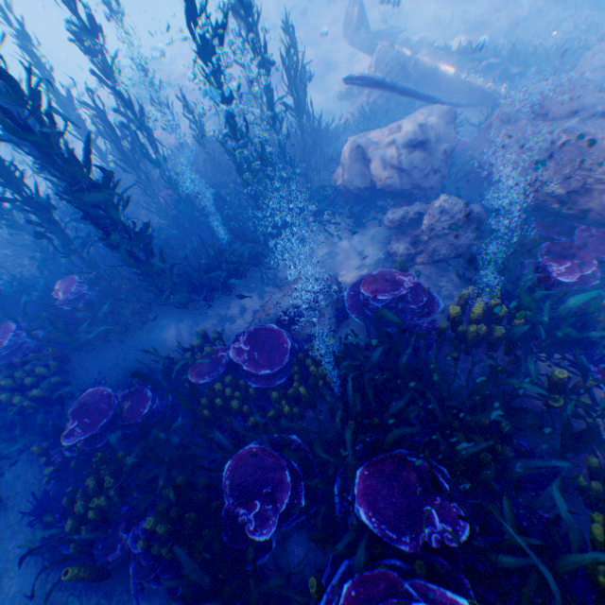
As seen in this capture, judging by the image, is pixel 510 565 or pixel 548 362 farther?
pixel 548 362

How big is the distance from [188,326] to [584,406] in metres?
7.33

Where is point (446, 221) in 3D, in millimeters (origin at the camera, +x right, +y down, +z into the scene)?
(2999, -1681, 6293)

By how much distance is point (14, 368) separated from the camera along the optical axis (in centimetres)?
662

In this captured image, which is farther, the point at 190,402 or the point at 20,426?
the point at 20,426

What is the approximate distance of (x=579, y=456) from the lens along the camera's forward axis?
374 cm

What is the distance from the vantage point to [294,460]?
4.27 meters

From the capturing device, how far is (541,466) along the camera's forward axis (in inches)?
140

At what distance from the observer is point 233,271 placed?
766 cm

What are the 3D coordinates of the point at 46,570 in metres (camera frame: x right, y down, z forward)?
(-3.81, 4.00, 4.51)

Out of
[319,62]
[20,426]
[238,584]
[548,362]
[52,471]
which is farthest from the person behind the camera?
[319,62]

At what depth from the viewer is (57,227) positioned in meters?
6.72

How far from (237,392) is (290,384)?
99 cm

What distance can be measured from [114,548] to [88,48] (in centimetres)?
940

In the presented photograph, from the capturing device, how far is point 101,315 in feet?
23.8

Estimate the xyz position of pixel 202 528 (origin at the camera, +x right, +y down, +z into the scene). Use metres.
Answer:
(-1.38, 3.13, 4.18)

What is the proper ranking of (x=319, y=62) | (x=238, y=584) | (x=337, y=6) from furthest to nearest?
(x=337, y=6)
(x=319, y=62)
(x=238, y=584)

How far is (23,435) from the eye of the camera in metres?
5.99

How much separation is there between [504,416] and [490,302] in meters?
1.91

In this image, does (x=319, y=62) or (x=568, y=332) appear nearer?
(x=568, y=332)

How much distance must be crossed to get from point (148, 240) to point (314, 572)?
633 centimetres

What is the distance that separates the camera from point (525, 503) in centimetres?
319

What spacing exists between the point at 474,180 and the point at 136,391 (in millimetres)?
10580
